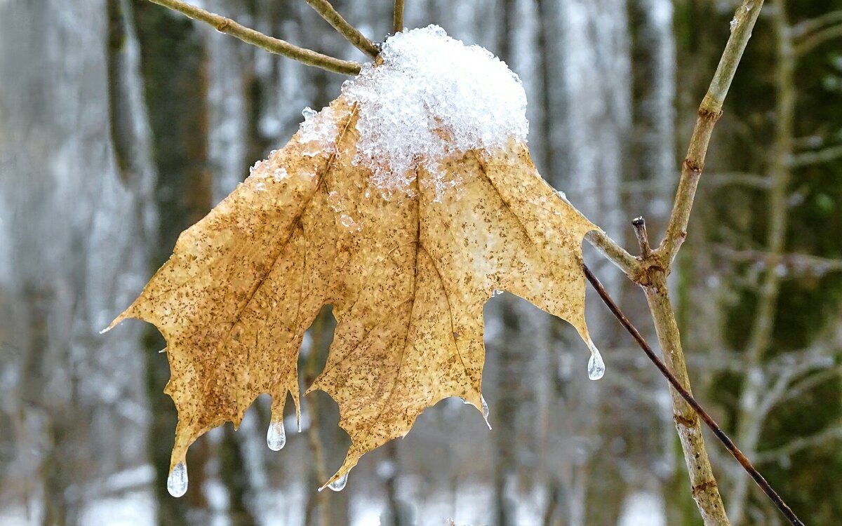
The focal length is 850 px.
Query: Tell me the width of the snow clump in the real world. In inches, please.
Result: Width-wise, the snow clump comes in at 1.9 inches.
Query: Width across the dried maple leaf near [368, 257], please. In inches, please.
Result: The dried maple leaf near [368, 257] is approximately 3.8 inches in width.
Query: What's the straight distance from the snow clump near [432, 108] over to the dried maple leaf near [368, 257] (inches)?
Result: The vector from the snow clump near [432, 108] to the dried maple leaf near [368, 257] has a length of 1.4 inches.
Query: Depth reading at the dried maple leaf near [368, 257] (inches)?
Result: The distance between the lens and the dried maple leaf near [368, 257] is 7.6 inches.
